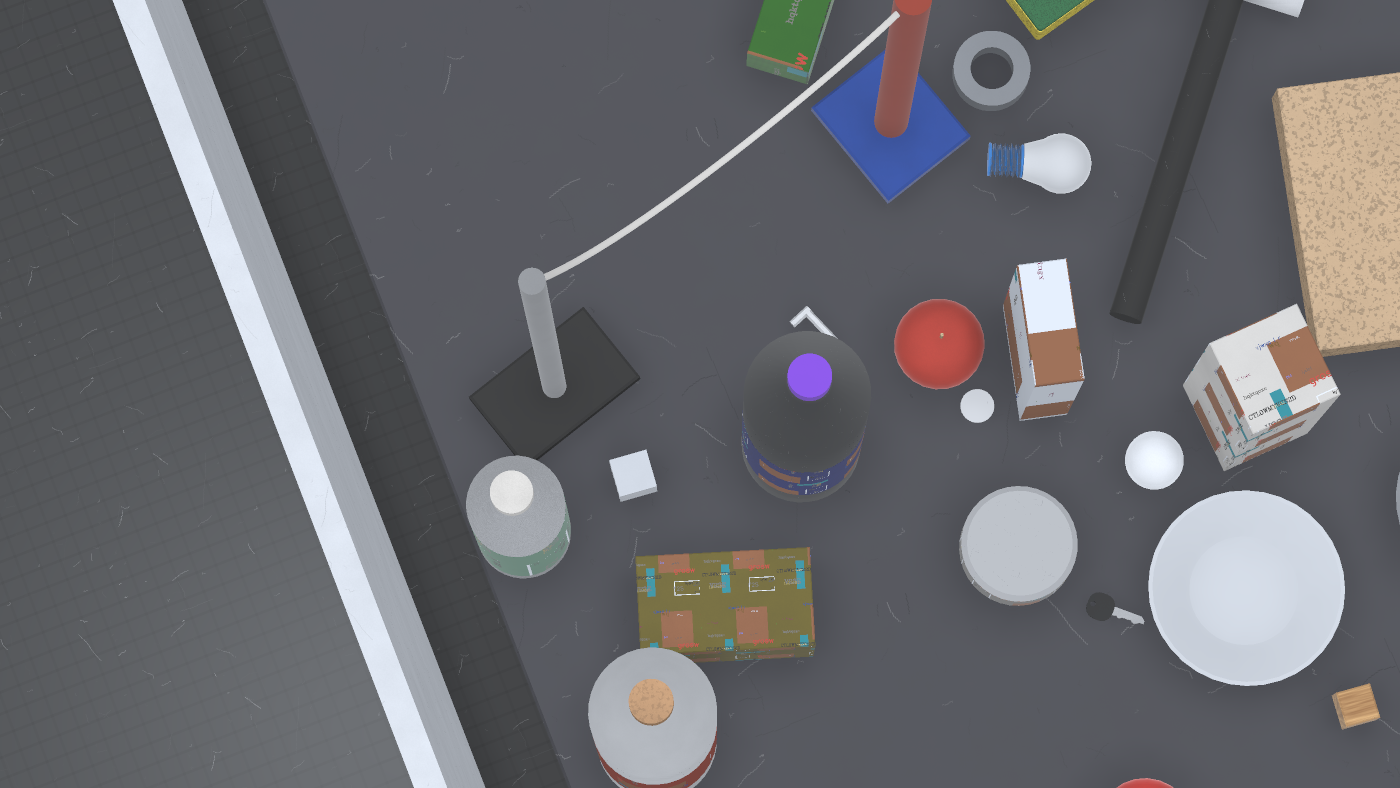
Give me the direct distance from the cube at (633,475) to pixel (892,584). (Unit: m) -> Somewhere around 0.21 meters.
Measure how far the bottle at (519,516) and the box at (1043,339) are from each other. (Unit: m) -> 0.39 meters
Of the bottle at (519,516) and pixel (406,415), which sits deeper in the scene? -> I think pixel (406,415).
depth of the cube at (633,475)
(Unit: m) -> 3.36 meters from the camera.
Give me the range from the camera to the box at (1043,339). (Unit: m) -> Its depth is about 3.24 meters.
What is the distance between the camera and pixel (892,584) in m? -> The camera is 3.38 meters from pixel (892,584).
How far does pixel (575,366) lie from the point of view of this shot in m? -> The depth is 3.39 meters.
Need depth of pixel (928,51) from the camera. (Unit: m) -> Maybe 3.44 meters.
